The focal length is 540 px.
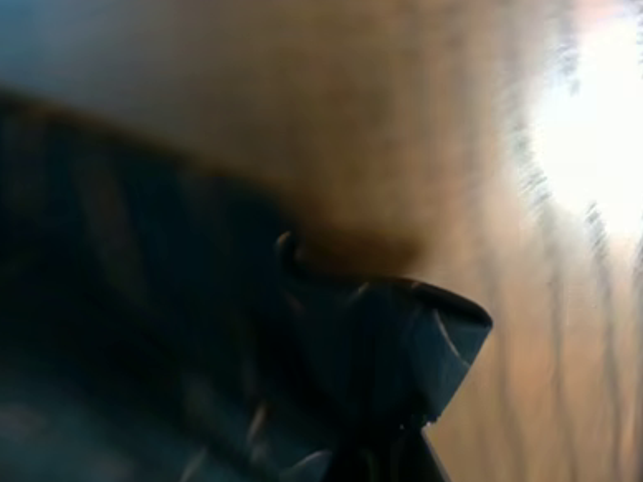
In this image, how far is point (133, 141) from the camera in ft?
0.284

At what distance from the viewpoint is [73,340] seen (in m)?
0.109

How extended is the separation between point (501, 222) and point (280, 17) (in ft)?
0.149

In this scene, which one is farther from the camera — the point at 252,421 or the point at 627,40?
the point at 252,421

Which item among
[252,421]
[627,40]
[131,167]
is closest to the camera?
[627,40]

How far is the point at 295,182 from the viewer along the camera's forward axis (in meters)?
0.087

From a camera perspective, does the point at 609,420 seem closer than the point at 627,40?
No

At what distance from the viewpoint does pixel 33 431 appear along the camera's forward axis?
124 mm

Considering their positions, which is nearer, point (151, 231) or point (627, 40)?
point (627, 40)

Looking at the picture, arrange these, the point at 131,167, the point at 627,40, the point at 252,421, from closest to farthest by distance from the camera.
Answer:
the point at 627,40, the point at 131,167, the point at 252,421

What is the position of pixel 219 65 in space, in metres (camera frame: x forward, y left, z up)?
(0.079, 0.014, 0.025)

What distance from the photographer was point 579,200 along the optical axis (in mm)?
81

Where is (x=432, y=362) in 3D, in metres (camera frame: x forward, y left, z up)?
(0.097, -0.021, -0.023)

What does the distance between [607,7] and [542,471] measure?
0.098 metres

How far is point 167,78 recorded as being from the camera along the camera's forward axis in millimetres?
81

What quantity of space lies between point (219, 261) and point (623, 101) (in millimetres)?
69

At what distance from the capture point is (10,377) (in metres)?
0.117

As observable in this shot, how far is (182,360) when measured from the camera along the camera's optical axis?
108mm

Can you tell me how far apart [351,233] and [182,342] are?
4.1cm

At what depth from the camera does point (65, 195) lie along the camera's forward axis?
0.306 feet

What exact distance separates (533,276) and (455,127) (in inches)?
1.21

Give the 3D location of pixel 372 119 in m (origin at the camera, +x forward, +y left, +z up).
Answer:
(0.079, -0.008, 0.018)

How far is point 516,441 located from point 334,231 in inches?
2.53
